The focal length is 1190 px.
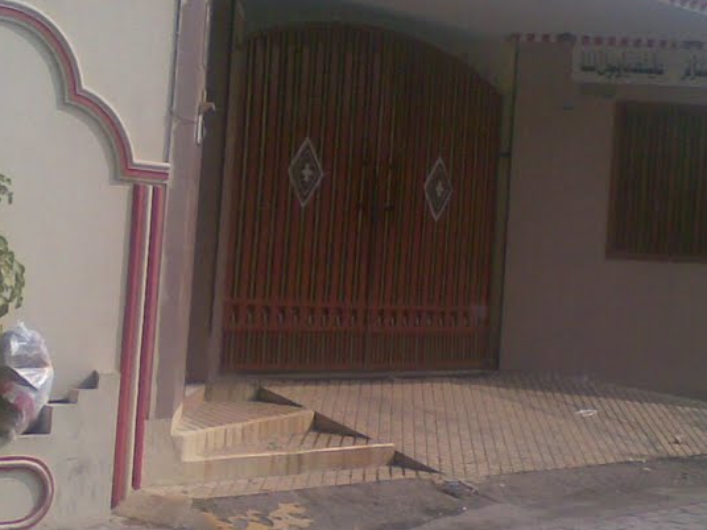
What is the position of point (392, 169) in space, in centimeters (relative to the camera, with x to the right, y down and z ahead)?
(39, -96, 1196)

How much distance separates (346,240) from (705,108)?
179 inches

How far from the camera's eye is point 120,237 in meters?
7.34

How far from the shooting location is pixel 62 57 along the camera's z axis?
23.3 feet

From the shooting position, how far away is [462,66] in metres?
12.5

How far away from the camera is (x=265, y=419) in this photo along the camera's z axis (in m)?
9.15

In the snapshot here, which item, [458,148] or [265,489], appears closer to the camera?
[265,489]

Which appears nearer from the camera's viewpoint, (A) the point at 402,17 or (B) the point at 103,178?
(B) the point at 103,178

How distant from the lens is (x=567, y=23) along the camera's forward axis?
12107 mm

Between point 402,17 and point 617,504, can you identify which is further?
point 402,17

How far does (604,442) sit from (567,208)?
3.52 m

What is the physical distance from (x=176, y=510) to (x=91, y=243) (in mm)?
1699

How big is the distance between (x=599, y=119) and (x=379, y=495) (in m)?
6.34

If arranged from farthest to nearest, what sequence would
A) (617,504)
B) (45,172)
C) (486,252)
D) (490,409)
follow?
(486,252) → (490,409) → (617,504) → (45,172)

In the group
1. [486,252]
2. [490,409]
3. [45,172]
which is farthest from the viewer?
[486,252]

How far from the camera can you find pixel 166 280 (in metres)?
7.71

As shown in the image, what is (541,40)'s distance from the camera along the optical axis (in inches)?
499

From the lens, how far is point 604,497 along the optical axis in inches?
340

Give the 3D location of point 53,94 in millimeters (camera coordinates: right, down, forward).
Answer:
(-1765, -1005, 7098)

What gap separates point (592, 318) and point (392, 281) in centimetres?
246

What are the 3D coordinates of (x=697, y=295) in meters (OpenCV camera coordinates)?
(3.83, 0.34, 13.13)

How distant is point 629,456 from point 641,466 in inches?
8.5

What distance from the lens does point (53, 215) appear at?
7094 mm
